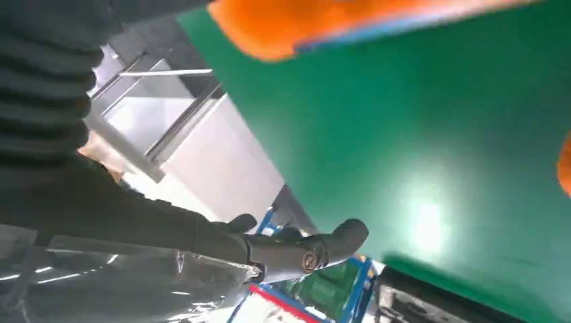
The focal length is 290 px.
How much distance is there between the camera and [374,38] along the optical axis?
21.1cm

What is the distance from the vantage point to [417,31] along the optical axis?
0.630 feet

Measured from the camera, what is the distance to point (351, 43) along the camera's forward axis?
0.737 ft

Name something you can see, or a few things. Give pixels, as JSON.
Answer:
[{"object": "bottle", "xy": [322, 23]}]

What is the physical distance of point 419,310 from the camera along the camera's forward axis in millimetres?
534

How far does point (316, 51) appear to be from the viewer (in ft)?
0.82
